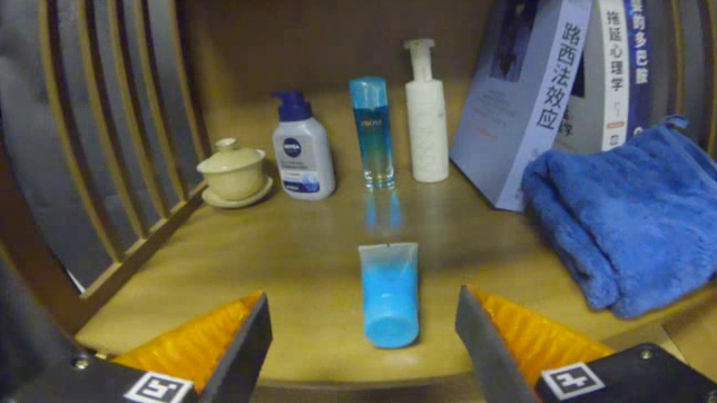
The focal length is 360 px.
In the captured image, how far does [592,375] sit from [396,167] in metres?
0.419

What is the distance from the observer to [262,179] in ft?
1.391

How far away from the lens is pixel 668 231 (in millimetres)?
168

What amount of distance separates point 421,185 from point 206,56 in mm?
341

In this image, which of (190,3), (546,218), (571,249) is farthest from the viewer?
(190,3)

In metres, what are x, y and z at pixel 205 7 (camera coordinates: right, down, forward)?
(-0.206, -0.286, 0.385)

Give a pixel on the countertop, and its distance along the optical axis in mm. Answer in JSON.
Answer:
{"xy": [311, 267], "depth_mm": 299}

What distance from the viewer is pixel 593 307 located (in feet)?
0.628

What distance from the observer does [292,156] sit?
392 mm

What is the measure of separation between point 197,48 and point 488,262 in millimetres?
452

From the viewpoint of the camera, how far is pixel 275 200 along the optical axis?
0.427 m

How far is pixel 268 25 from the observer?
400 millimetres

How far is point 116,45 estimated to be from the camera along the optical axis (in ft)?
0.890

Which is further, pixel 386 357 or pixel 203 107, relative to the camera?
pixel 203 107

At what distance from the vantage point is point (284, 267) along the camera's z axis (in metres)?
0.301

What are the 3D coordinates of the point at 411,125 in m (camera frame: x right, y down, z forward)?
(0.062, -0.101, 0.414)

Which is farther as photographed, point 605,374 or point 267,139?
point 267,139

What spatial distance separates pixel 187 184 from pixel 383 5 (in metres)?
0.355
